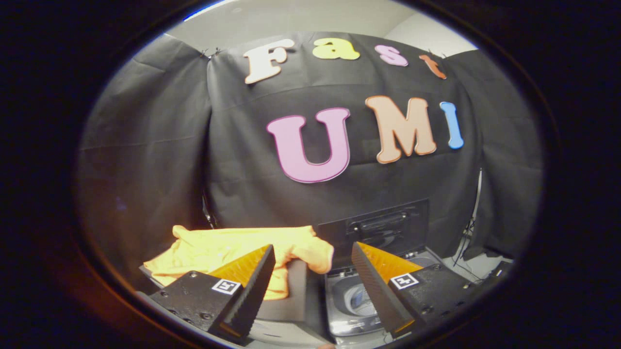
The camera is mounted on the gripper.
nearer the camera? the spot at (240, 282) or the spot at (309, 216)
the spot at (240, 282)
Depth estimate for the spot at (415, 139), please.
approx. 54.7 cm
Pick the nearer of the spot at (323, 229) and the spot at (373, 194).
the spot at (323, 229)
